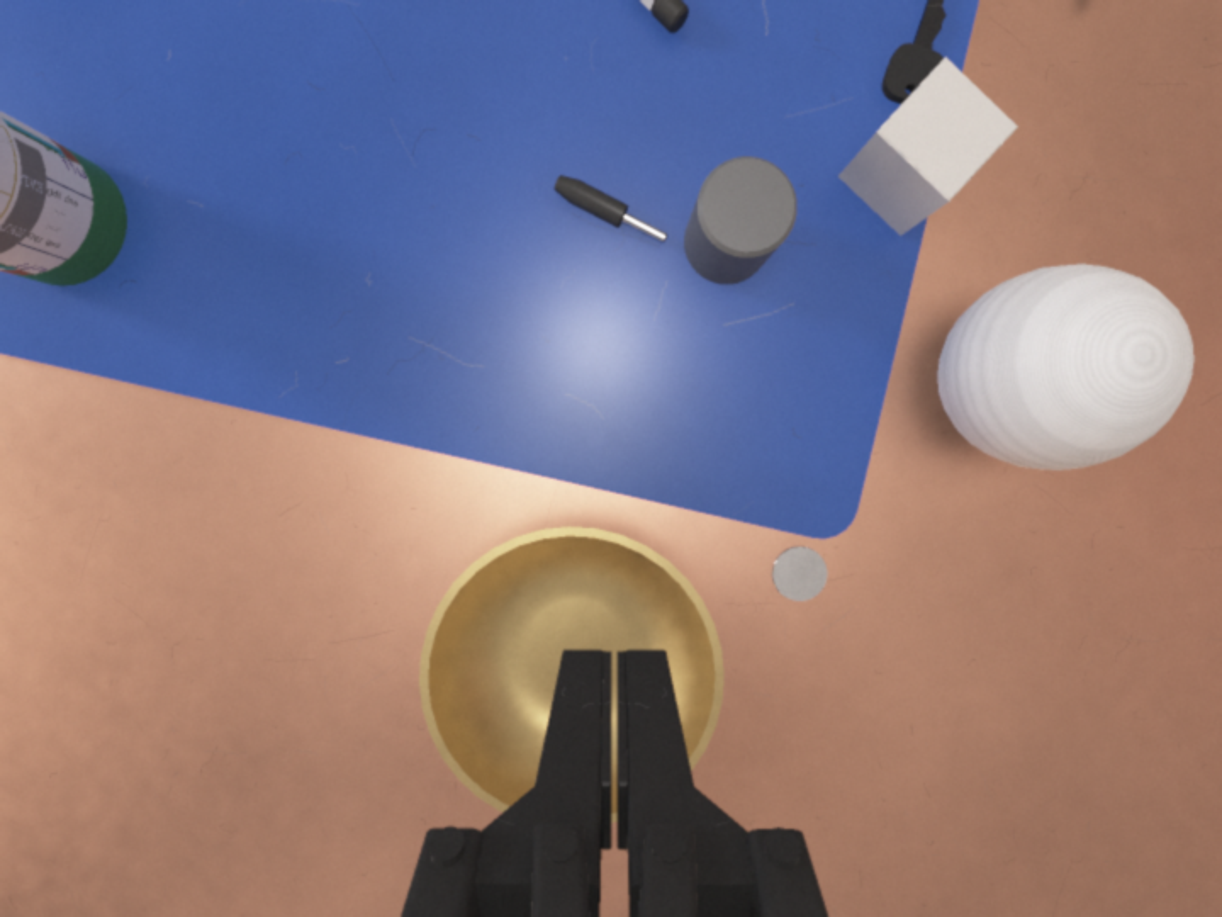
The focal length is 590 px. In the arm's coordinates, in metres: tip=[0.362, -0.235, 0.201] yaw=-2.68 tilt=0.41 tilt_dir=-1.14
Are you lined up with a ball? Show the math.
Ball: pixel (1065, 367)
Going straight down, the gripper lands at: (610, 569)
Gap right in the picture ≈ 0.129 m
Gap up in the picture ≈ 0.069 m
Picture right, in the arm's axes = (cos(yaw), sin(yaw)) = (cos(-2.68), sin(-2.68)) = (-0.895, -0.445)
Picture up, in the arm's axes = (-sin(yaw), cos(yaw)) = (0.445, -0.895)
Move = gap right × picture right + gap up × picture up = 0.129 × (-0.895, -0.445) + 0.069 × (0.445, -0.895) = (-0.085, -0.119) m
New position = tip + move = (0.362, -0.235) + (-0.085, -0.119) = (0.277, -0.354) m
Distance to move = √((-0.085)² + (-0.119)²) = 0.146 m
Lined up (within 0.02 m)? 0.146 ≥ 0.02, so no
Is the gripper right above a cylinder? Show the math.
Cylinder: pixel (739, 219)
Going straight down, the gripper lands at: (610, 569)
Gap right in the picture ≈ 0.041 m
Gap up in the picture ≈ 0.119 m
Picture right, in the arm's axes = (cos(yaw), sin(yaw)) = (cos(-2.68), sin(-2.68)) = (-0.895, -0.445)
Picture up, in the arm's axes = (-sin(yaw), cos(yaw)) = (0.445, -0.895)
Move = gap right × picture right + gap up × picture up = 0.041 × (-0.895, -0.445) + 0.119 × (0.445, -0.895) = (0.016, -0.125) m
New position = tip + move = (0.362, -0.235) + (0.016, -0.125) = (0.378, -0.360) m
Distance to move = √(0.016² + (-0.125)²) = 0.126 m
Lined up (within 0.02 m)? 0.126 ≥ 0.02, so no
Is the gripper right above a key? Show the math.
Key: pixel (915, 56)
Going straight down, the gripper lands at: (610, 569)
Gap right in the picture ≈ 0.114 m
Gap up in the picture ≈ 0.191 m
Picture right, in the arm's axes = (cos(yaw), sin(yaw)) = (cos(-2.68), sin(-2.68)) = (-0.895, -0.445)
Picture up, in the arm's axes = (-sin(yaw), cos(yaw)) = (0.445, -0.895)
Move = gap right × picture right + gap up × picture up = 0.114 × (-0.895, -0.445) + 0.191 × (0.445, -0.895) = (-0.017, -0.222) m
New position = tip + move = (0.362, -0.235) + (-0.017, -0.222) = (0.345, -0.457) m
Distance to move = √((-0.017)² + (-0.222)²) = 0.223 m
Lined up (within 0.02 m)? 0.223 ≥ 0.02, so no
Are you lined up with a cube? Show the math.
Cube: pixel (927, 148)
Going straight down, the gripper lands at: (610, 569)
Gap right in the picture ≈ 0.103 m
Gap up in the picture ≈ 0.143 m
Picture right, in the arm's axes = (cos(yaw), sin(yaw)) = (cos(-2.68), sin(-2.68)) = (-0.895, -0.445)
Picture up, in the arm's axes = (-sin(yaw), cos(yaw)) = (0.445, -0.895)
Move = gap right × picture right + gap up × picture up = 0.103 × (-0.895, -0.445) + 0.143 × (0.445, -0.895) = (-0.029, -0.174) m
New position = tip + move = (0.362, -0.235) + (-0.029, -0.174) = (0.333, -0.409) m
Distance to move = √((-0.029)² + (-0.174)²) = 0.176 m
Lined up (within 0.02 m)? 0.176 ≥ 0.02, so no
